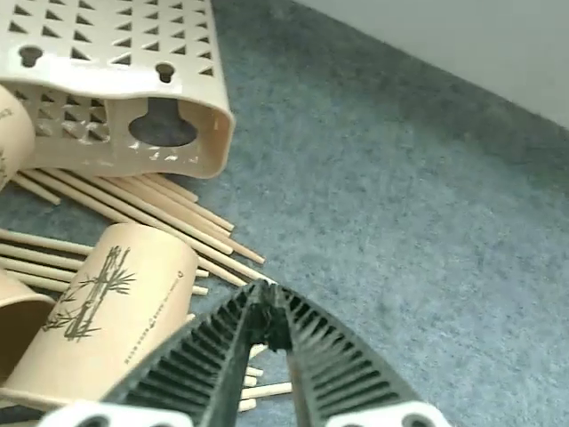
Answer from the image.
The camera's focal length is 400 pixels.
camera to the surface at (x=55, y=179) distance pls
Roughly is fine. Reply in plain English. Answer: The camera is 26 centimetres from the surface at (x=55, y=179).
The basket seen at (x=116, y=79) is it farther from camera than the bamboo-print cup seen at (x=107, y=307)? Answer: yes
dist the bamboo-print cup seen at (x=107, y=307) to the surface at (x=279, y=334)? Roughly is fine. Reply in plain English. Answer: About 10 centimetres, straight-line.
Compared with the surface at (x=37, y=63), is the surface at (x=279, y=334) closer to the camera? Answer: yes
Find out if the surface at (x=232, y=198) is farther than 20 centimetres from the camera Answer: yes
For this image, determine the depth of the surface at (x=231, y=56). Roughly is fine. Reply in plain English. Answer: About 36 centimetres from the camera.
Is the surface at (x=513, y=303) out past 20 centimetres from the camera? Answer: yes
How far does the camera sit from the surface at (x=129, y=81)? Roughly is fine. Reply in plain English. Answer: I'd say 22 centimetres.
